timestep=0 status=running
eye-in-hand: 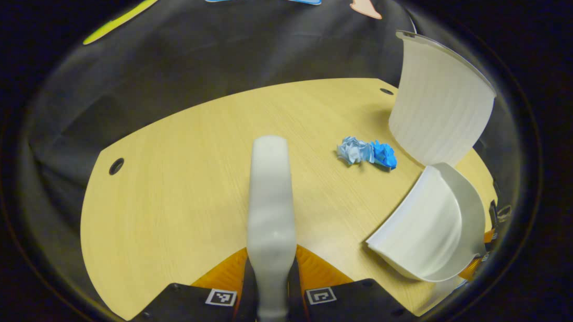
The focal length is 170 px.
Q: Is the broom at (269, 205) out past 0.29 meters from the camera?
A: no
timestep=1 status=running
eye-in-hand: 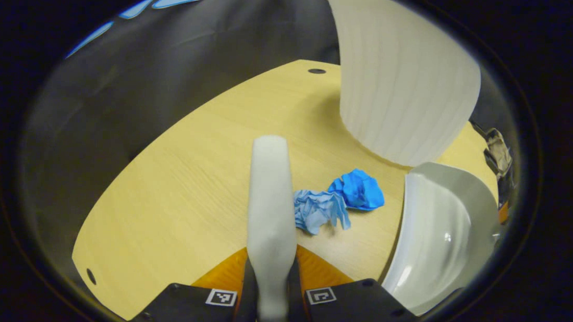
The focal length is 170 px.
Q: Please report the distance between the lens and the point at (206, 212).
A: It's roughly 0.172 meters from the lens.
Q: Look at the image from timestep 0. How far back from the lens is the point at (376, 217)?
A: Estimated at 0.192 meters.
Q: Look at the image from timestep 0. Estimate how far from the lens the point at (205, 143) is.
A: 0.295 meters, roughly.
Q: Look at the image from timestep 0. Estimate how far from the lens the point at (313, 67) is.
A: Roughly 0.502 meters from the viewpoint.
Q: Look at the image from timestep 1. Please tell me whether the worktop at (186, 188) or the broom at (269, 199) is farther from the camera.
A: The worktop is further away.
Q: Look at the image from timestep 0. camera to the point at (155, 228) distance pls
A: Close to 0.166 meters.
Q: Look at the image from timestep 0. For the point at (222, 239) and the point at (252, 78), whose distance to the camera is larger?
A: Farther: the point at (252, 78)
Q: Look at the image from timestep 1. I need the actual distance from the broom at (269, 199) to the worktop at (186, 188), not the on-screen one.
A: It's about 0.143 meters.
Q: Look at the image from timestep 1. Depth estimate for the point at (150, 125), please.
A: That's 0.283 meters.
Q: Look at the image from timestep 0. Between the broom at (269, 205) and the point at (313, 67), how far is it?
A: The distance is about 0.573 meters.
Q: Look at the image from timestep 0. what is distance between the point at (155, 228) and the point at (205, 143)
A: Close to 0.202 meters.
